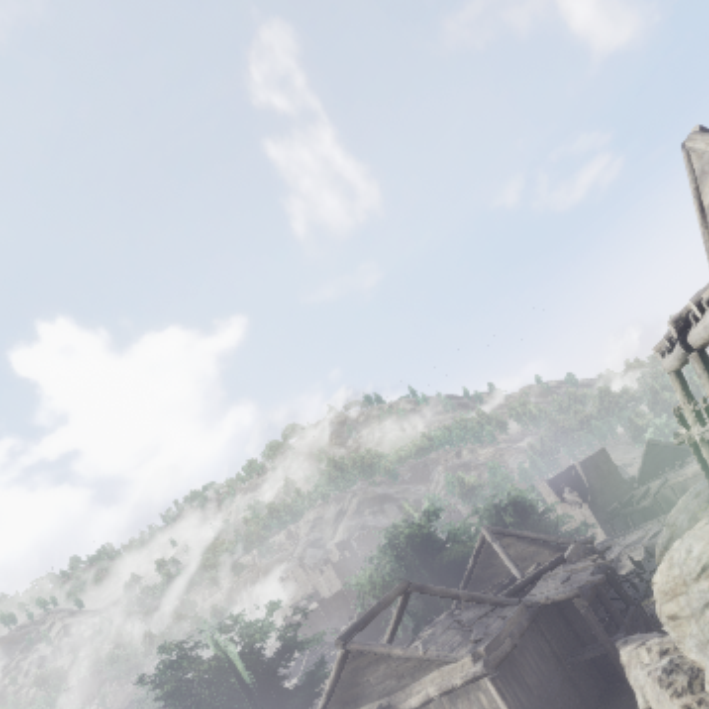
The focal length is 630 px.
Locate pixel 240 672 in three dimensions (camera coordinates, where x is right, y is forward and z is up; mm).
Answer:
(-5701, 31637, -16315)

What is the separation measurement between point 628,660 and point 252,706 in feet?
71.9

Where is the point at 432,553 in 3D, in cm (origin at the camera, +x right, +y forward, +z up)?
(574, 4418, -1461)

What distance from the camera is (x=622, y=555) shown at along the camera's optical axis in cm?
3874

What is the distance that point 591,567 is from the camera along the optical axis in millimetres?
25208

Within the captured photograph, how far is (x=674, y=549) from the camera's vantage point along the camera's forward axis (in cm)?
1657

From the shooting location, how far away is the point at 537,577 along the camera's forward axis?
27414 millimetres

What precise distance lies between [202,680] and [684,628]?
88.8 feet

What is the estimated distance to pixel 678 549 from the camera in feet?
53.5

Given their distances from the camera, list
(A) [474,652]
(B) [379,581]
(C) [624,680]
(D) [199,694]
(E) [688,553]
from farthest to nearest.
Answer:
1. (B) [379,581]
2. (D) [199,694]
3. (C) [624,680]
4. (A) [474,652]
5. (E) [688,553]

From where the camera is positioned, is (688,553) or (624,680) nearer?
(688,553)

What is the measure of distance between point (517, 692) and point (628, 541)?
24.2 metres

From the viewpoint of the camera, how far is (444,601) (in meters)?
43.5

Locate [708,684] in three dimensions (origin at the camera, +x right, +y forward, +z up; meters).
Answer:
(7.48, 11.62, -7.01)

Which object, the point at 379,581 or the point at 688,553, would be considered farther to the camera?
the point at 379,581

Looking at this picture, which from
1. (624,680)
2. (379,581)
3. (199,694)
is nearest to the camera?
(624,680)

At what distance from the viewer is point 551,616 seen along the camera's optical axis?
24830 mm

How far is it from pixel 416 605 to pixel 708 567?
3245 cm

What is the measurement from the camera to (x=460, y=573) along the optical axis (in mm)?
43188

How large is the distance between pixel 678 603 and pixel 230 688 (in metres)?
26.7

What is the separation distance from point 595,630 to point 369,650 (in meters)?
8.83

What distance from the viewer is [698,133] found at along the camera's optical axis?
14.3m

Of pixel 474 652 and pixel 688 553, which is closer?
pixel 688 553
